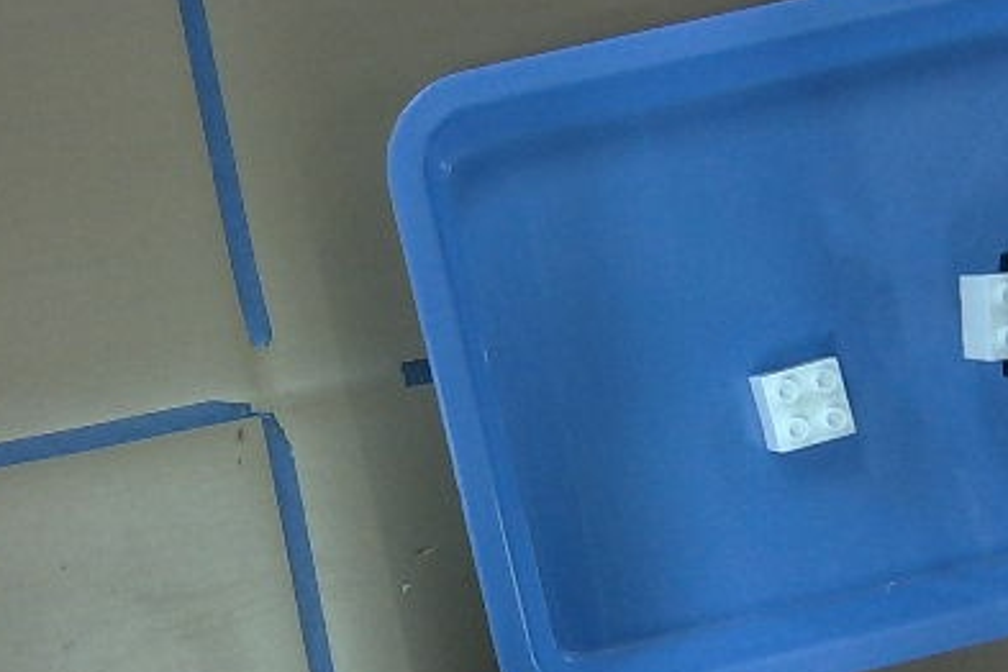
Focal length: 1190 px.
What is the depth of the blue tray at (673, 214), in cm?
47.5
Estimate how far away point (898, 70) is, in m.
0.500
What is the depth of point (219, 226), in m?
0.492
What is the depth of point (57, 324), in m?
0.490
